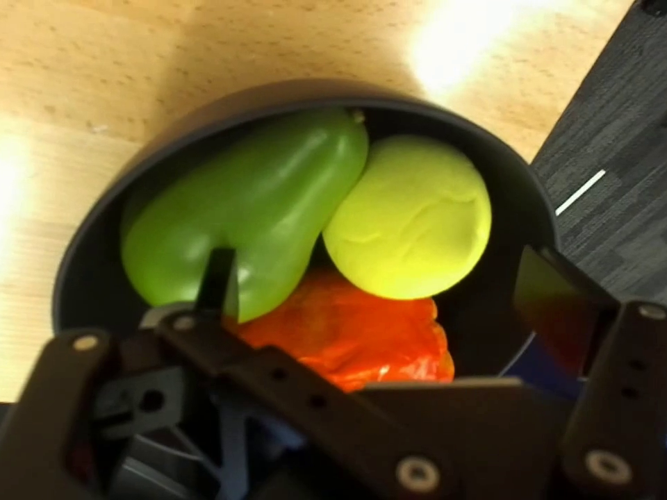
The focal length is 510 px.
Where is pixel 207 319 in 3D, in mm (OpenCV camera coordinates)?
(-28, 15, 111)

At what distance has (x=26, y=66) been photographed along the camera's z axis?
0.538 feet

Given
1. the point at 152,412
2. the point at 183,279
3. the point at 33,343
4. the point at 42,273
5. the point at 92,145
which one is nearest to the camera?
the point at 152,412

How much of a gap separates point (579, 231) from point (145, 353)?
62.39 inches

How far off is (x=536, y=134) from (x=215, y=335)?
0.175 meters

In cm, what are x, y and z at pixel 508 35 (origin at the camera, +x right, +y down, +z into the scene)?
(6.5, -8.0, 19.4)

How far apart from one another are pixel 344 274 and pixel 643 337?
0.099m

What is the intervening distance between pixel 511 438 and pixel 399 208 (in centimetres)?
9.1

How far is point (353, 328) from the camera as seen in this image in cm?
18.1

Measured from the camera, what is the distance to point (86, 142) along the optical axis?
18.4 centimetres

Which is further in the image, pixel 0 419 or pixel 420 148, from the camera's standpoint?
pixel 0 419

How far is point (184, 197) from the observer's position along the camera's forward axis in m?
0.148

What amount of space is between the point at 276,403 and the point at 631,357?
64 mm

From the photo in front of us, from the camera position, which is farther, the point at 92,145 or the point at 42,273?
the point at 42,273

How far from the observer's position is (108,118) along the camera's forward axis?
0.180 meters

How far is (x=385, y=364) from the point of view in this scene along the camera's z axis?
0.596 feet

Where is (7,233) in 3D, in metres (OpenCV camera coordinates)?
(-0.132, -0.007, 0.199)

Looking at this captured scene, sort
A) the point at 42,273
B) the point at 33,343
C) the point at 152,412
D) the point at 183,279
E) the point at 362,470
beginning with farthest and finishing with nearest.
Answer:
the point at 33,343
the point at 42,273
the point at 183,279
the point at 152,412
the point at 362,470

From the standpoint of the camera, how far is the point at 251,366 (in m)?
0.090

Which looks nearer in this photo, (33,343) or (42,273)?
(42,273)

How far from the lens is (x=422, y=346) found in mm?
190

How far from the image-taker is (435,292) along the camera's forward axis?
0.588 feet

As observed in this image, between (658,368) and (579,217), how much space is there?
1.526 m
